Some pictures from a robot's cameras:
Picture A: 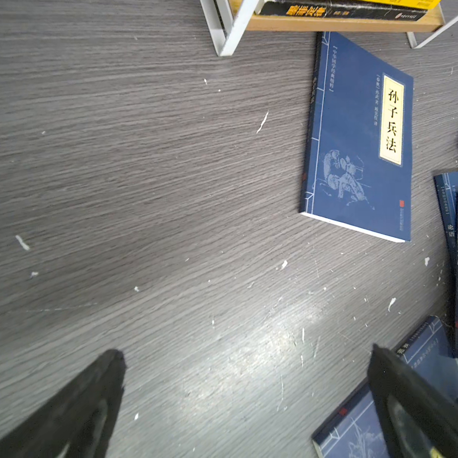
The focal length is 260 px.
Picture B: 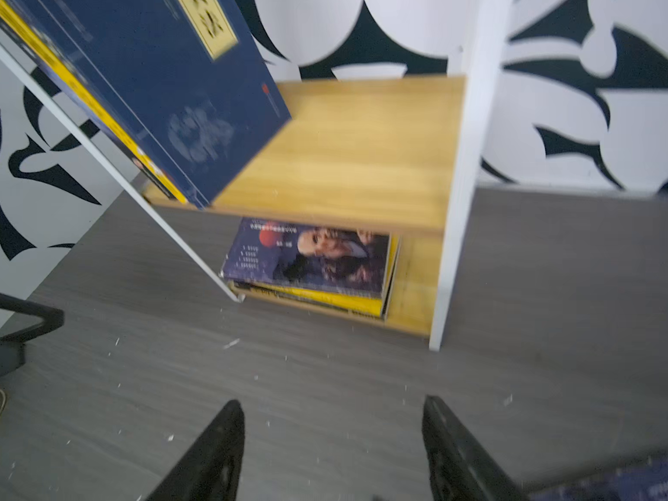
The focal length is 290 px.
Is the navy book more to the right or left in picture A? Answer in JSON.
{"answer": "right"}
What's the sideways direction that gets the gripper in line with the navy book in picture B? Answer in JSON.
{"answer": "left"}
